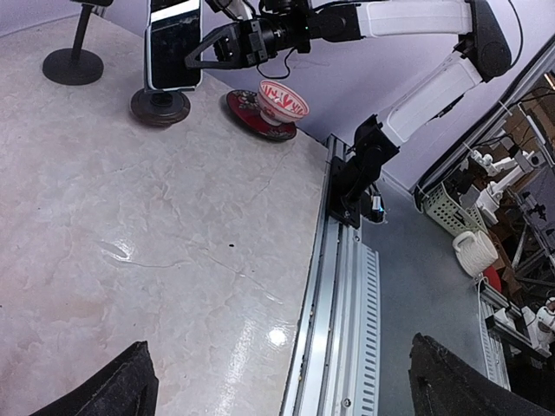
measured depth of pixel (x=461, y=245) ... 69 cm
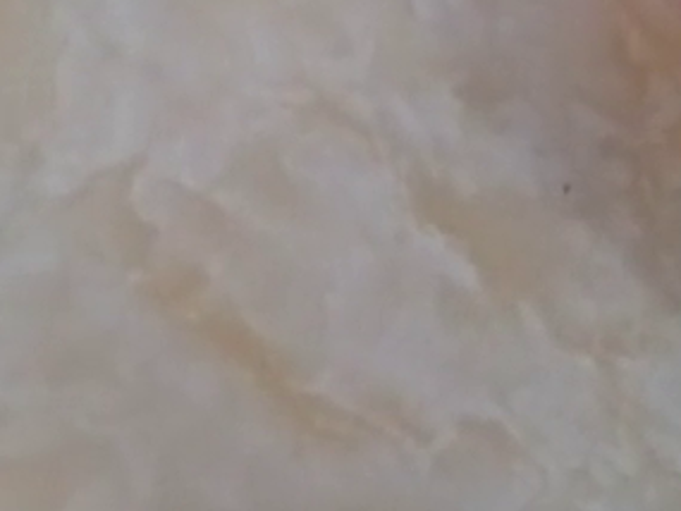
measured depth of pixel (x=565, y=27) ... 27 cm
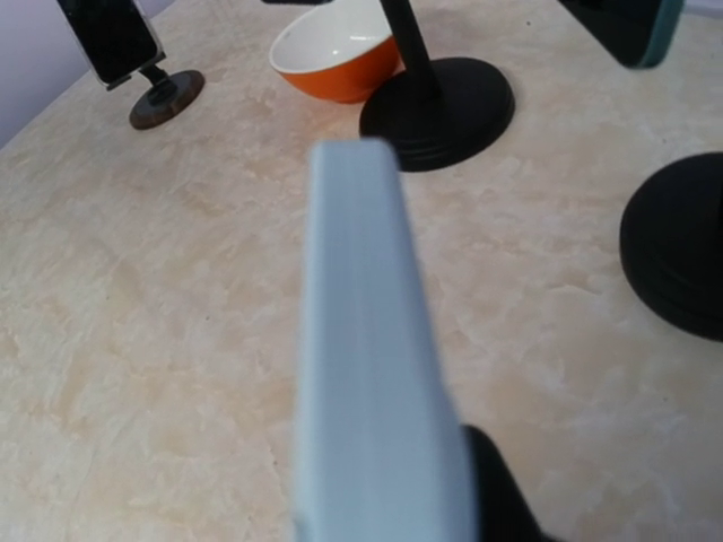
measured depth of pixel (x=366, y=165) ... 8 cm
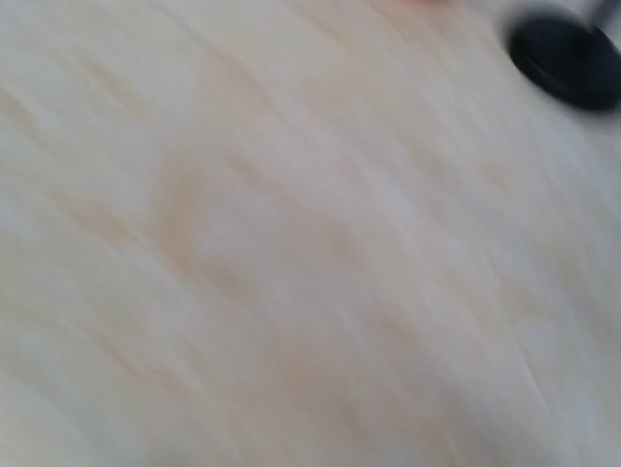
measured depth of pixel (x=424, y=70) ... 35 cm
